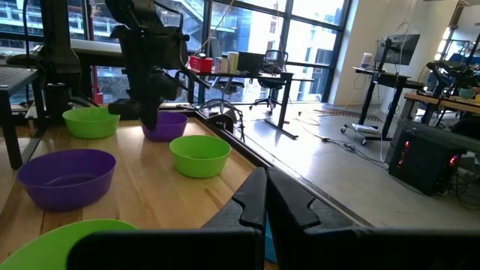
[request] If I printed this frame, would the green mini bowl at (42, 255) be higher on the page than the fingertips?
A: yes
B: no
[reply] B: no
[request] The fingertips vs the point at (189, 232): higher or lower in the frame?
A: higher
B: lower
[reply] A: higher
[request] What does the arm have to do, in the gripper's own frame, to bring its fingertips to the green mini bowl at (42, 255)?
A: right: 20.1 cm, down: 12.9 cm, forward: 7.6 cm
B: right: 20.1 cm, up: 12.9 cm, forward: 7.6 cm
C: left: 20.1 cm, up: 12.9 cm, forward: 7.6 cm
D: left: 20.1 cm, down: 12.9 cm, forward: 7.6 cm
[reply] D: left: 20.1 cm, down: 12.9 cm, forward: 7.6 cm
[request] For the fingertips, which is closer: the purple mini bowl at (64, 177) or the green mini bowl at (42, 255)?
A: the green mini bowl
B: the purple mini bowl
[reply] A: the green mini bowl
